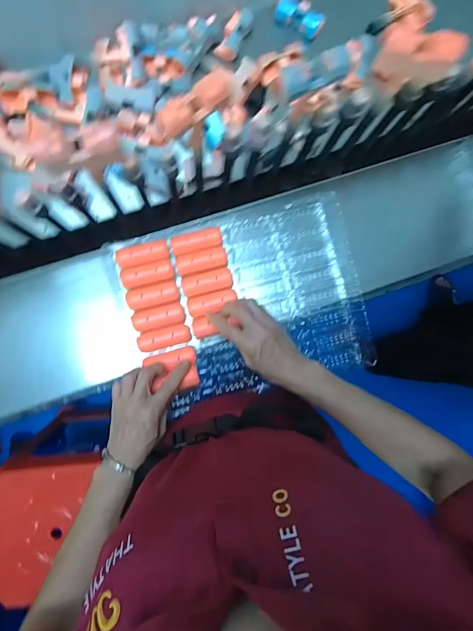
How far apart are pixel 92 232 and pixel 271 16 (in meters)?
0.470

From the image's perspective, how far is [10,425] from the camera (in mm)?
1290

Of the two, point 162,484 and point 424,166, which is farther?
point 424,166

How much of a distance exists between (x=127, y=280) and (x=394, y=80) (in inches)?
16.09

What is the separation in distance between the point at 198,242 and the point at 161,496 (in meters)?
0.351

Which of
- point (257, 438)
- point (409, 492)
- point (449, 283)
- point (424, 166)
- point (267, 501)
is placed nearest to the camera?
point (267, 501)

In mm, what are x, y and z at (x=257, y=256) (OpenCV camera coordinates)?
(32, -91, 569)

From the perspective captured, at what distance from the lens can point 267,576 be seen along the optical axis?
20.6 cm

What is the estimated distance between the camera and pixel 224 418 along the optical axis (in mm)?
439

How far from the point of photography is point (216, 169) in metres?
0.490

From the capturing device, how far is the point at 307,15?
1.917 ft

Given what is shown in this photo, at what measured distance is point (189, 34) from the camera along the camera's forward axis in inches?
21.65

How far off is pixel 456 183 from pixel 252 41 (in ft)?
1.387

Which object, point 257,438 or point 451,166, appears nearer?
point 257,438

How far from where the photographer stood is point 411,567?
0.708 feet

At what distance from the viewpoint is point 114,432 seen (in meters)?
0.479

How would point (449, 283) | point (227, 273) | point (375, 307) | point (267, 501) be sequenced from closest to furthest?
point (267, 501) → point (227, 273) → point (449, 283) → point (375, 307)

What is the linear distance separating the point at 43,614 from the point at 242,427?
28.2cm

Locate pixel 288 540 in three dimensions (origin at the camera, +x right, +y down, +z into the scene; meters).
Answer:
(0.031, 0.135, 0.220)

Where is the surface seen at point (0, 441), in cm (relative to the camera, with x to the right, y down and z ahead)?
(-81.9, 43.7, 127.1)

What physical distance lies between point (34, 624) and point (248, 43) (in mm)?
839

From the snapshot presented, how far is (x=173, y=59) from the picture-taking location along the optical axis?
0.544 metres

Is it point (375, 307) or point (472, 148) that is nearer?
point (472, 148)
